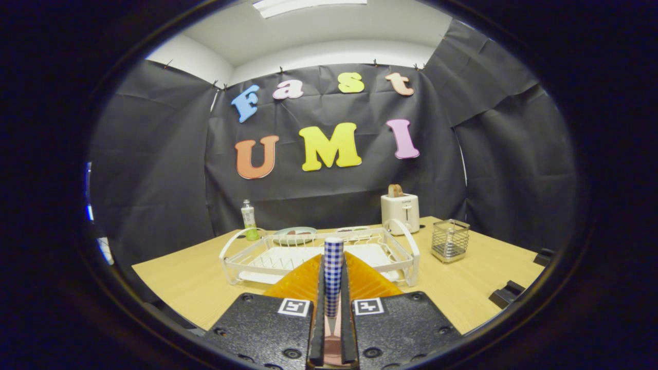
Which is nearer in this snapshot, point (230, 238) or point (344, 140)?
point (230, 238)

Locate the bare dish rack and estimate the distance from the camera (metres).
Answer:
(296, 256), 0.455 metres

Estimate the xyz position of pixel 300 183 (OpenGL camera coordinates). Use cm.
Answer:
(-18.9, 3.7, -93.3)

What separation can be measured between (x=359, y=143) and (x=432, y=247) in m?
0.757

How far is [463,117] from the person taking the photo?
722 mm

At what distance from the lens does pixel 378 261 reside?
387 millimetres

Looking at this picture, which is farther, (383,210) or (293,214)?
(293,214)

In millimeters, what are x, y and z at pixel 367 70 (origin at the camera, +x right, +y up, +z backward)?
(271, 1080, -955)

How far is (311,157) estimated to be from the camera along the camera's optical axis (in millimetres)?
939

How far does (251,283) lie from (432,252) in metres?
0.487

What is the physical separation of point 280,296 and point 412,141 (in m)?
1.079

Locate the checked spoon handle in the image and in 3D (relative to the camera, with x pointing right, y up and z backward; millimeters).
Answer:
(333,272), at (0, -65, -100)

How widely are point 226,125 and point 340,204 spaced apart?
1.043 m

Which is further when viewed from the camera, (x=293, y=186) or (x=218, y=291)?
(x=293, y=186)

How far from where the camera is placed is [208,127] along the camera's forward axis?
905mm

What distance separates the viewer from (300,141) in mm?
939

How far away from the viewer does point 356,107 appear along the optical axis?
3.103 feet

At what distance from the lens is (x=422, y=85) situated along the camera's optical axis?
0.921 m

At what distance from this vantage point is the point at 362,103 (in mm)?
947
